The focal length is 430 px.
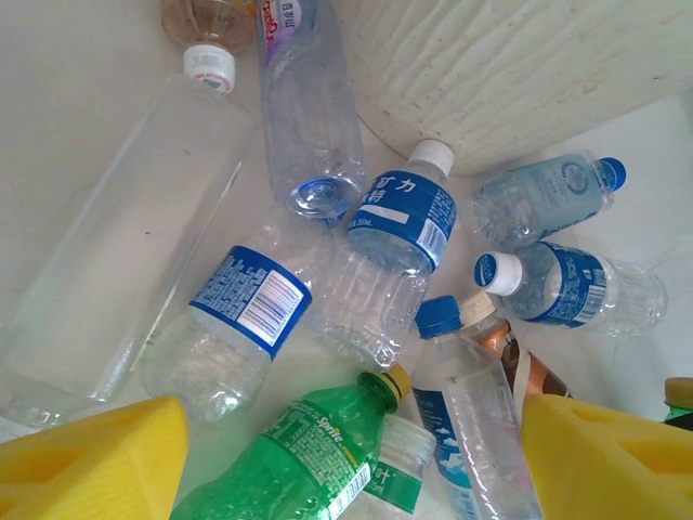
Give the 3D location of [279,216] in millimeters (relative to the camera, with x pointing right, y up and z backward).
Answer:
(-40, 26, -251)

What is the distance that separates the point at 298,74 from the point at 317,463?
0.685ft

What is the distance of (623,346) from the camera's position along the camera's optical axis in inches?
15.63

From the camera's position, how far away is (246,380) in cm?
21.4

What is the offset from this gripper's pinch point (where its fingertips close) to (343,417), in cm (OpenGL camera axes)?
(-0.3, -5.2, -14.1)

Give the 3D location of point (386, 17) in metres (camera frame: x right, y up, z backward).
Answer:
(0.023, 0.143, -0.250)

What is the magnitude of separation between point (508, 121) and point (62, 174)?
10.60 inches

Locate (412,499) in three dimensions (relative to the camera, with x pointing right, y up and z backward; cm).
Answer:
(3.8, -14.2, -24.9)

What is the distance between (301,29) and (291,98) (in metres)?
0.05

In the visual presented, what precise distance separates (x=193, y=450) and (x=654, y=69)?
31.0 cm

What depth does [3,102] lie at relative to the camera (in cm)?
24.1

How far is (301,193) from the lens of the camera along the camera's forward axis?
0.23 meters

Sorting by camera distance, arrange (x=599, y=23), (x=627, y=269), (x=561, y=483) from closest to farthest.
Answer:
1. (x=561, y=483)
2. (x=599, y=23)
3. (x=627, y=269)

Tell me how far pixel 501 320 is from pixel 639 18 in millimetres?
196

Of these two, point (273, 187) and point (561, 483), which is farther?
point (273, 187)

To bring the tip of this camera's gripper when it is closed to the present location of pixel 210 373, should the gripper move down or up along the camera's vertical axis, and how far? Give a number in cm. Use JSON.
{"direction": "down", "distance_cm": 2.1}

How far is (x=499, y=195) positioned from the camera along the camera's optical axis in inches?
12.61

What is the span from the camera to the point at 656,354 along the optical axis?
41.3cm

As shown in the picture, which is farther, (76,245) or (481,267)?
(481,267)

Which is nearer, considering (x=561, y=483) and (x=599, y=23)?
(x=561, y=483)

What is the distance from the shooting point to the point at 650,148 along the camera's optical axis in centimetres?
47.1

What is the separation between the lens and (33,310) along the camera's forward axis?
191mm

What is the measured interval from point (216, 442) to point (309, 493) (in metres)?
0.07

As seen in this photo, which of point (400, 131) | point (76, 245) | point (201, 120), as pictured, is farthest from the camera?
point (400, 131)

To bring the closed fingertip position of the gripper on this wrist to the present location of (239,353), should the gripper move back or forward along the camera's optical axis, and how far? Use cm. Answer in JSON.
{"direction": "forward", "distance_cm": 11.9}

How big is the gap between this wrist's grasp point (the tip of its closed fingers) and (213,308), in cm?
14.1

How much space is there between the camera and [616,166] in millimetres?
375
